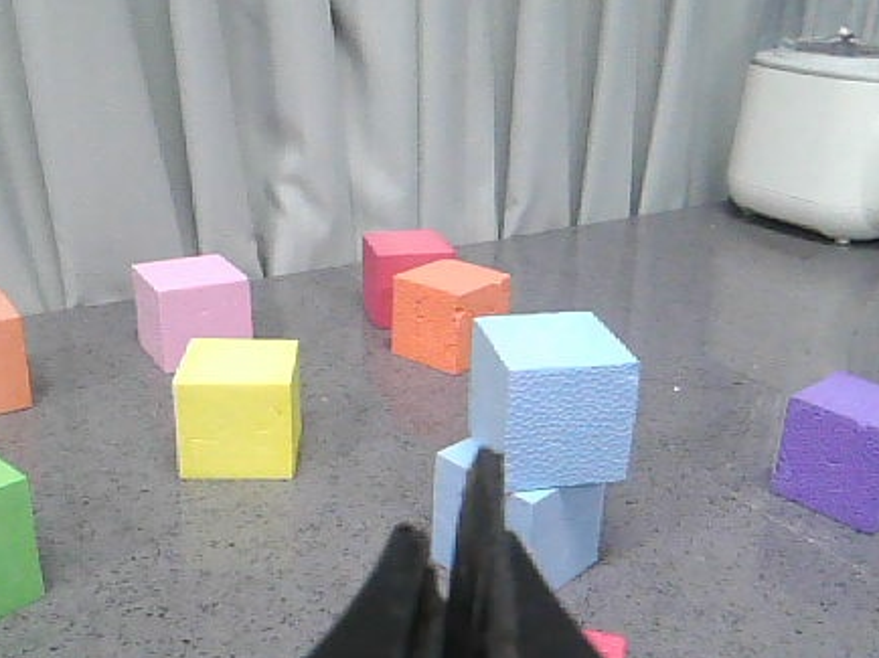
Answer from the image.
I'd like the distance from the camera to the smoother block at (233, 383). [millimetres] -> Depth: 526mm.
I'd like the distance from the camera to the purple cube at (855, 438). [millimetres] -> Depth: 522mm.
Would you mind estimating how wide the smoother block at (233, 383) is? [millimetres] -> It measures about 66mm.
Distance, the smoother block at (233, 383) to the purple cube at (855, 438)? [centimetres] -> It comes to 32.8cm.
